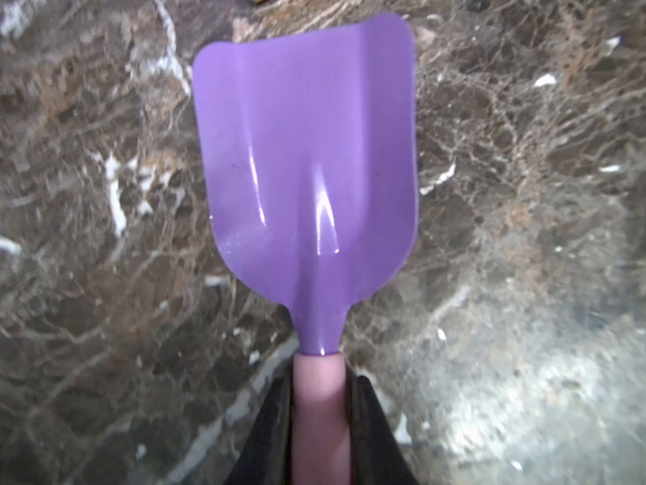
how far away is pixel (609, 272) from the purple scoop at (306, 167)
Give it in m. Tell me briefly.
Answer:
It's about 0.112m.
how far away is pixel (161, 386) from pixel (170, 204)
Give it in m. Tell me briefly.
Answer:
It's about 0.072m.
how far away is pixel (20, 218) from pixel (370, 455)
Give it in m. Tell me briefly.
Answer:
It's about 0.185m.
